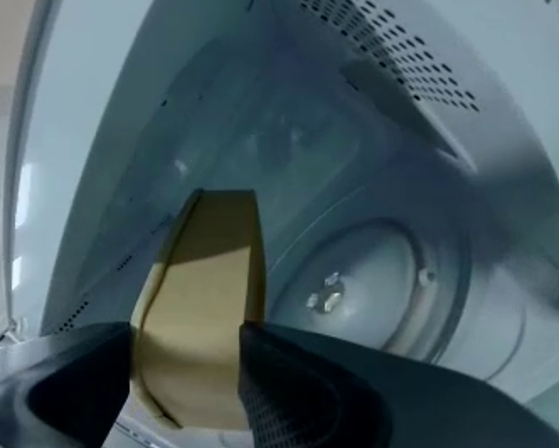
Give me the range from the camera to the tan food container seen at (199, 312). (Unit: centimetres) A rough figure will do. Maybe 9 cm.
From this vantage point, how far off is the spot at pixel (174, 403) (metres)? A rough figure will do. The camera is 0.09 m from the spot at pixel (174, 403).
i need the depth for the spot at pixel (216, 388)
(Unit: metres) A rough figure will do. 0.09 m or so.
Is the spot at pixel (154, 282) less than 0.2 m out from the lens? yes
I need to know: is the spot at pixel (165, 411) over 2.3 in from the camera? yes
